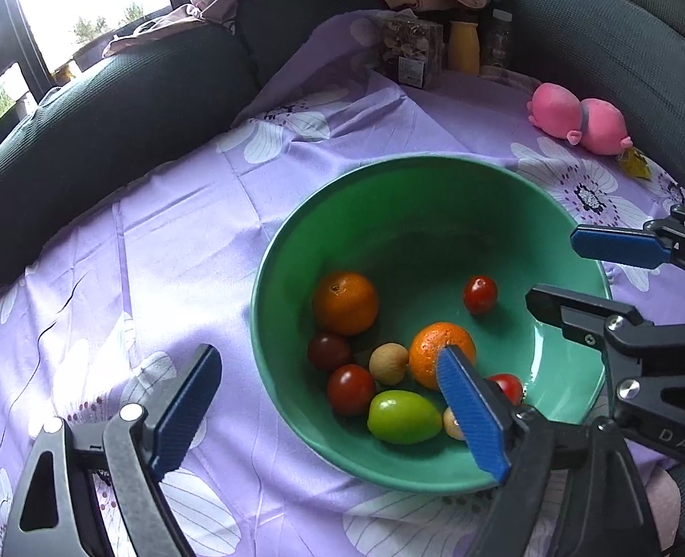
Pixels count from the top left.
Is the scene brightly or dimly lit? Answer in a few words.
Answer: Brightly lit
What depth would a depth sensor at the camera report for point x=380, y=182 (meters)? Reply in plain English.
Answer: Point x=380, y=182 lies at roughly 0.209 m from the camera.
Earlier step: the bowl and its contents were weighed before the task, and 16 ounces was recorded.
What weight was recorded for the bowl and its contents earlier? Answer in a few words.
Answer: 16 ounces
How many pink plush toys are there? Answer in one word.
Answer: One
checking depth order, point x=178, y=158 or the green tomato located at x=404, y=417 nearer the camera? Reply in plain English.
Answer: Between point x=178, y=158 and the green tomato located at x=404, y=417, the one that comes first in depth is the green tomato located at x=404, y=417.
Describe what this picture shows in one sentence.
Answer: Black and blue robot grippers are around a green bowl of small fruits and tomatoes on a purple floral cloth, with a pink plush toy and some containers behind it.
